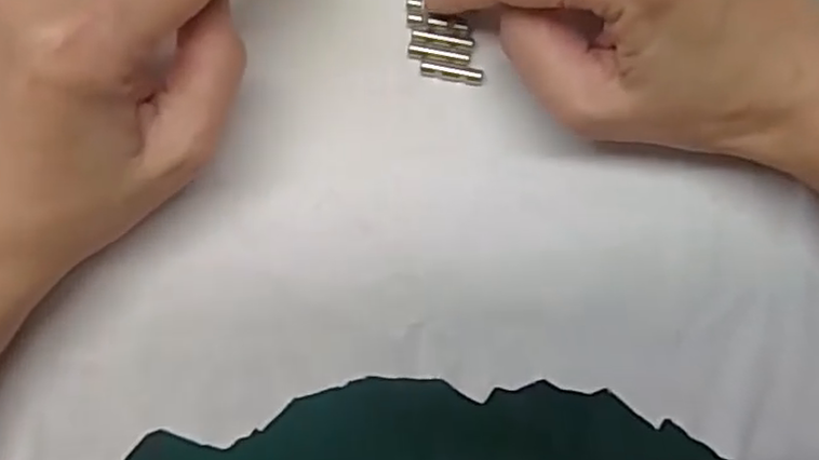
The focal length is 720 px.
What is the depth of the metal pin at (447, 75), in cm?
23.1
